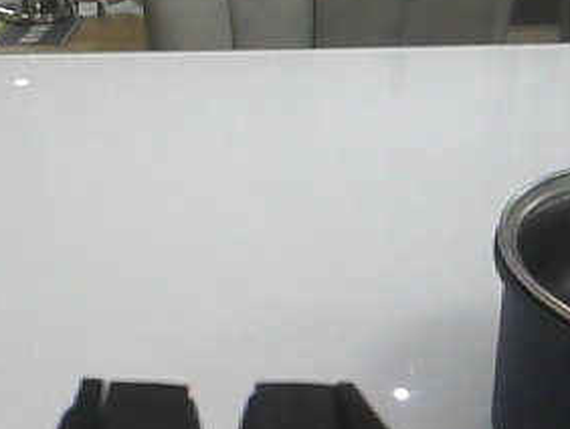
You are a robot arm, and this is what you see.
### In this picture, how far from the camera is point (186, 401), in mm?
111 mm

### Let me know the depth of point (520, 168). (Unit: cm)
66.9 cm

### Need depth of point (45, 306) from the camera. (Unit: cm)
50.1 cm

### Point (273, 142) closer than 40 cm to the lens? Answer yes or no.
no

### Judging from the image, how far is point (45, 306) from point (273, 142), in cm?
26.0 cm

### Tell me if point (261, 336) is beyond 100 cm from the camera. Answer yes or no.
no

